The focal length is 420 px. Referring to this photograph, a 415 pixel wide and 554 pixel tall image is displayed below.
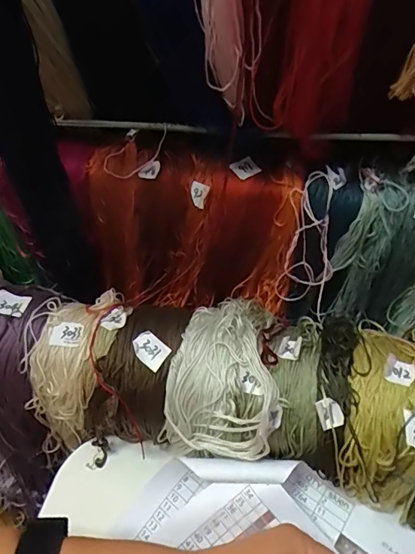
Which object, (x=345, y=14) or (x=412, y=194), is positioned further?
(x=412, y=194)

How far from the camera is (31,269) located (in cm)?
53.4

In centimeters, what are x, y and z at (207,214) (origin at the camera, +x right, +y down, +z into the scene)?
(0.0, -6.0, 40.9)

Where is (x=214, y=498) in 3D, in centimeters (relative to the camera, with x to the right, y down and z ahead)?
(0.5, 15.7, 29.8)

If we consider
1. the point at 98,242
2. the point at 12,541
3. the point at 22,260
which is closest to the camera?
the point at 12,541

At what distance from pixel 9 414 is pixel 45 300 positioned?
9.8 cm

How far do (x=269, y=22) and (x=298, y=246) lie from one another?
0.624 feet

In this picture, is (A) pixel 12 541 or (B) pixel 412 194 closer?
(A) pixel 12 541

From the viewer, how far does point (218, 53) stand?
0.31 m

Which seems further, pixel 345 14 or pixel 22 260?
pixel 22 260

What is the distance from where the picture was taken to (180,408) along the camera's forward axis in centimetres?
30.0

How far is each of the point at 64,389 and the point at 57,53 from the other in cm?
28.3

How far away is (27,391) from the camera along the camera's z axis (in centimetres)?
33.5

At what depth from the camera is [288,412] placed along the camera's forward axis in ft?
0.94

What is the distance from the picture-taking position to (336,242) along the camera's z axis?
39.3 cm

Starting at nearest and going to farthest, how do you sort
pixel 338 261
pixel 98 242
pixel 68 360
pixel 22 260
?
pixel 68 360, pixel 338 261, pixel 98 242, pixel 22 260

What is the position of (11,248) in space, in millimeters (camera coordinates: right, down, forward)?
(-240, -34, 515)

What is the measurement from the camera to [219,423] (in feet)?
0.96

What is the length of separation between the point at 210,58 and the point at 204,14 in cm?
2.8

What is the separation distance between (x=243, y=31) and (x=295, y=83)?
0.05m

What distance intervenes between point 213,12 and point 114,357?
0.25m

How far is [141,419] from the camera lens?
1.051ft

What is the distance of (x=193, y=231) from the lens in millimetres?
418
